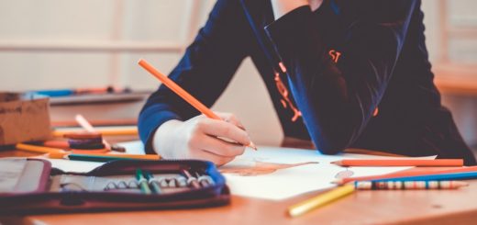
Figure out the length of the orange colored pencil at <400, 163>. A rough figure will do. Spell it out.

Seventeen centimetres.

